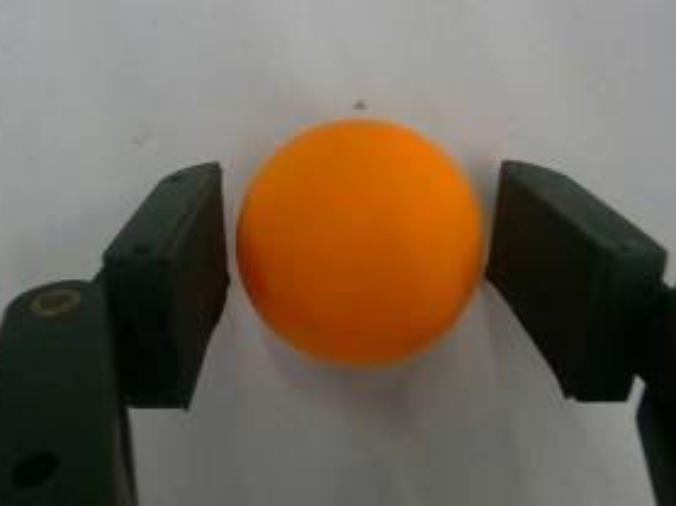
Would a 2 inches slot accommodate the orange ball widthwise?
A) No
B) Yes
B) Yes

